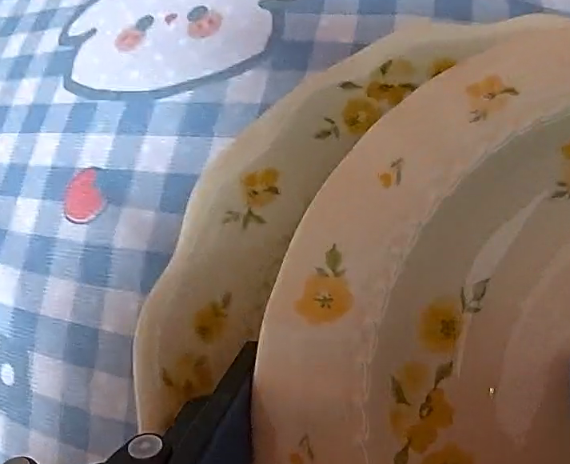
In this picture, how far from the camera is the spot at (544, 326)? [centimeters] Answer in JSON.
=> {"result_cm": 11.0}
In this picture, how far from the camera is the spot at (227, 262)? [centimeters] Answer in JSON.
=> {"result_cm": 12.4}
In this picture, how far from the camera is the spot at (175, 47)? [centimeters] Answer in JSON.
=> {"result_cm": 19.1}
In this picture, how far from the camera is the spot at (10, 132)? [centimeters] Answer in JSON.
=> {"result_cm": 20.1}
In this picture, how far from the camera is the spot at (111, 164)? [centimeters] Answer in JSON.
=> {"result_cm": 18.0}
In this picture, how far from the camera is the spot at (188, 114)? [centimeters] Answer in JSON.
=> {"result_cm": 17.9}
